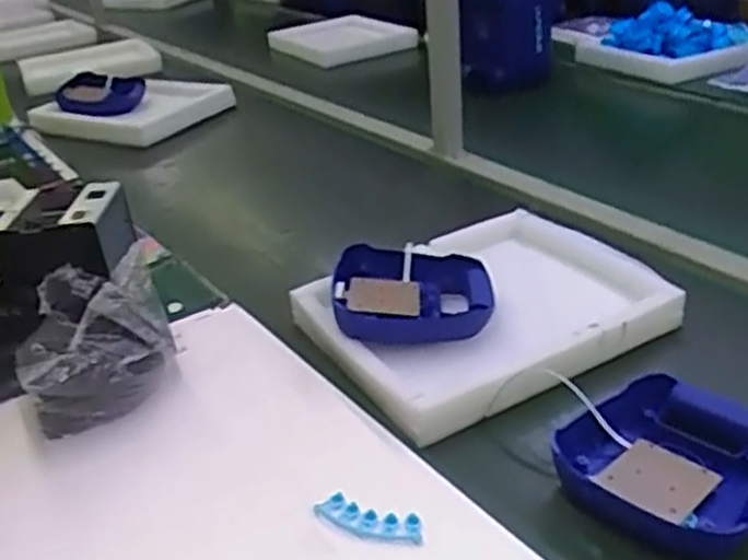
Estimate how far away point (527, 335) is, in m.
0.901
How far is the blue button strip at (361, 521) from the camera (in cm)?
67.2
